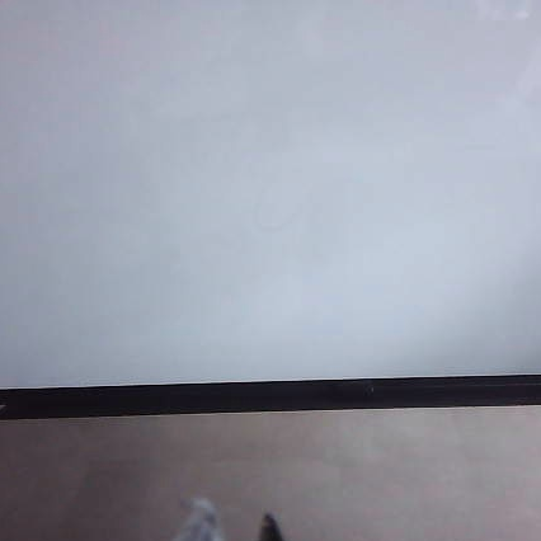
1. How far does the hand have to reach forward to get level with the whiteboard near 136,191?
36.7 cm
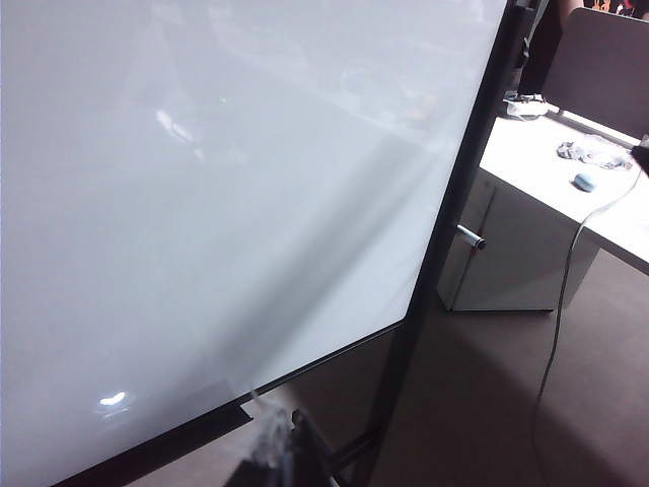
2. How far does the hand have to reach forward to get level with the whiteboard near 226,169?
32.8 cm
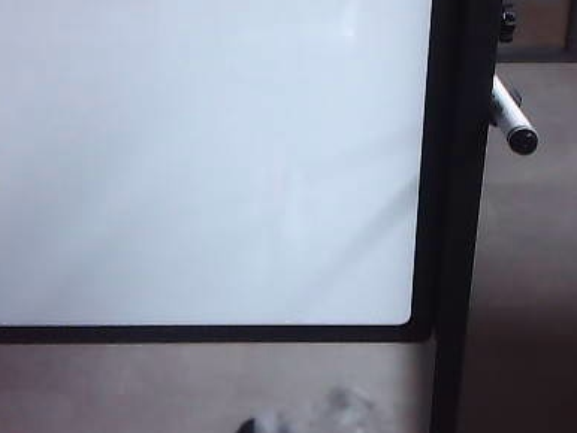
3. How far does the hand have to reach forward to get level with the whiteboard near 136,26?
31.7 cm
